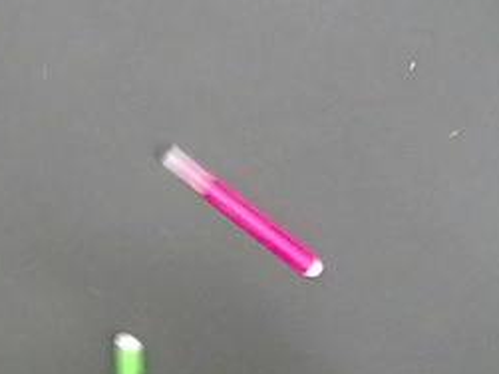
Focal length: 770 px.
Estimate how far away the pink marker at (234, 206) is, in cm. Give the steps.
True size ≈ 13.7 cm
Edge pixels: (165, 152), (319, 272)
Apparent size = sqrt((319 - 165)^2 + (272 - 152)^2) = 195 px
Distance = focal length * true size / apparent size = 770 * 13.7 / 195 = 54.1 cm
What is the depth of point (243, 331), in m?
0.560
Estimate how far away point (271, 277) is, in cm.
55.0
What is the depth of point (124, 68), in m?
0.521
